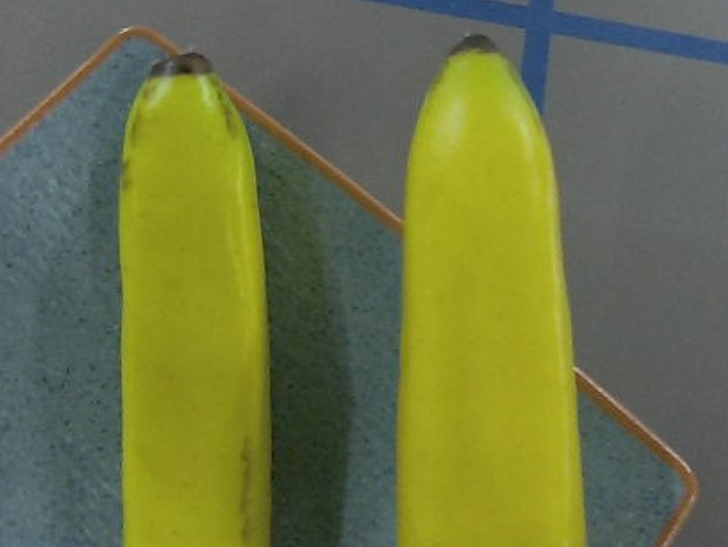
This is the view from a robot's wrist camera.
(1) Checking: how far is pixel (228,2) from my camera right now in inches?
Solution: Around 13 inches
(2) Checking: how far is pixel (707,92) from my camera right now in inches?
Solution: Around 12 inches
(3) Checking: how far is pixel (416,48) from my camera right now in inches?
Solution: Around 12 inches
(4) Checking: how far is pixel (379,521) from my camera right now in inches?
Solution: Around 9 inches
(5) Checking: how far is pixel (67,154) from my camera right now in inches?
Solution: Around 9 inches
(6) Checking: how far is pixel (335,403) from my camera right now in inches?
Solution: Around 9 inches
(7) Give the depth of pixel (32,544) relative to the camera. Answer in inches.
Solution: Around 9 inches
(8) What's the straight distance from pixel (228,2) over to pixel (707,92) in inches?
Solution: Around 8 inches
